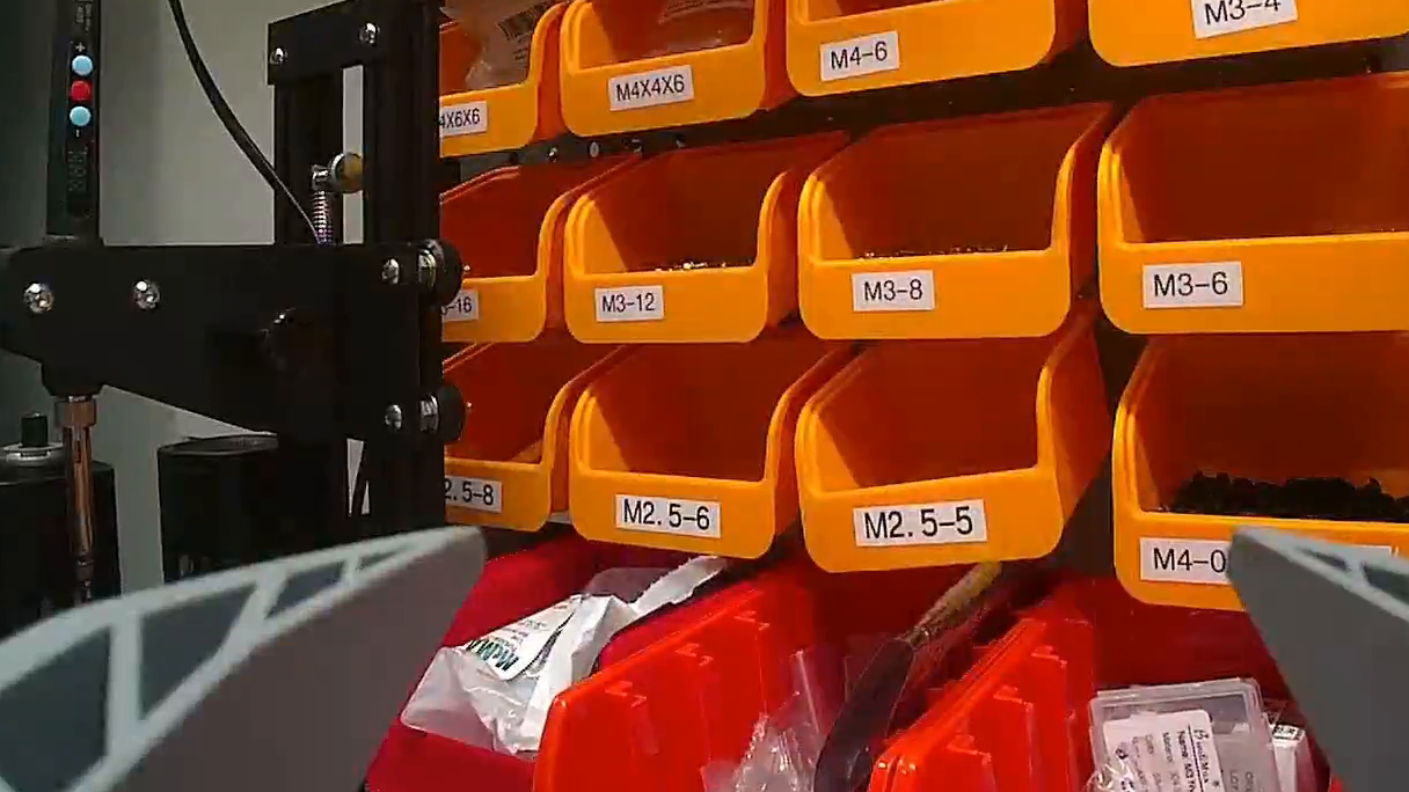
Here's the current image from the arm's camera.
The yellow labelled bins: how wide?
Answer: Side to side, the width of the yellow labelled bins is about 3.8 inches.
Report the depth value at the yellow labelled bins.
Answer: The yellow labelled bins sits 15.9 inches from the camera.
